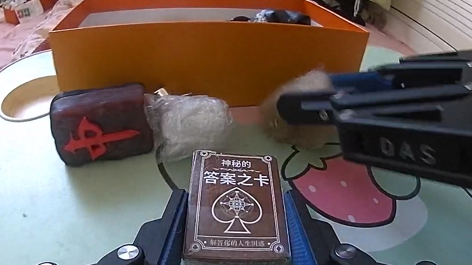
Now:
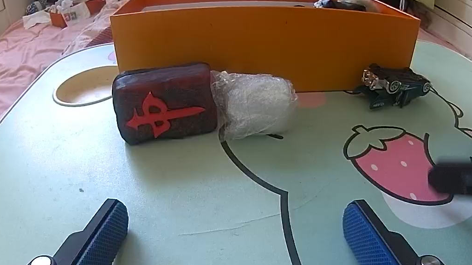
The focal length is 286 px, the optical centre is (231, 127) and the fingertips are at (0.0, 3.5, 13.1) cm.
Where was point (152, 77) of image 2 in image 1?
[87, 101]
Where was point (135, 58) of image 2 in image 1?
[74, 75]
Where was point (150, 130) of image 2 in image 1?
[87, 153]
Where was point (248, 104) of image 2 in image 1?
[183, 128]
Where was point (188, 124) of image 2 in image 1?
[124, 147]
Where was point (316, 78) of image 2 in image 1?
[257, 92]
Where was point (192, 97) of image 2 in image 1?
[126, 121]
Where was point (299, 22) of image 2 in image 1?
[239, 37]
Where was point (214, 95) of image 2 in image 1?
[148, 118]
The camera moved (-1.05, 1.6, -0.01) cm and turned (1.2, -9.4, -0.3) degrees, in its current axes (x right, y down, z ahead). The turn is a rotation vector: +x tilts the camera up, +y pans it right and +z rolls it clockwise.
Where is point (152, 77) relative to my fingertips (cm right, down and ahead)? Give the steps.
In image 1: (87, 101)
Lens distortion: noticeable, but triangulation still works here
With the camera's turn undone = (87, 101) rotated by (-1.2, 9.4, 0.3) degrees = (142, 108)
Shift in y = 108 - 77 = 31 px
Pixels from centre = 108 - 127 = -19 px
Depth = (focal length * move down - pixels from centre * move ahead) / shift = (286 * 1.6 - (-19) * (-0.01)) / 31 = (457.6 - 0.19) / 31 = 457.41 / 31 = 14.8 cm
Right of the camera = (x - centre x) * depth / focal length = (152 - 231) * 14.8 / 286 = -4.1 cm
Down from the camera = (y - centre y) * depth / focal length = (77 - 127) * 14.8 / 286 = -2.6 cm
Offset = (right, down, depth) - fingertips = (-4.1, -2.6, 14.8) - (0.0, 3.5, 13.1) = (-4.1, -6.1, 1.7) cm
Would closing now pinch that exact spot? no
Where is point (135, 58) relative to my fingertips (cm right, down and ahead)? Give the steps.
In image 1: (74, 75)
Lens distortion: noticeable, but triangulation still works here
With the camera's turn undone = (74, 75) rotated by (-1.2, 9.4, 0.3) degrees = (131, 84)
Shift in y = 84 - 58 = 26 px
Pixels from centre = 84 - 127 = -43 px
Depth = (focal length * move down - pixels from centre * move ahead) / shift = (286 * 1.6 - (-43) * (-0.01)) / 26 = (457.6 - 0.43) / 26 = 457.17 / 26 = 17.6 cm
Right of the camera: about -6.3 cm
Down from the camera: about -4.5 cm
Offset = (right, down, depth) - fingertips = (-6.3, -4.5, 17.6) - (0.0, 3.5, 13.1) = (-6.3, -8.0, 4.5) cm
Would closing now pinch that exact spot? no
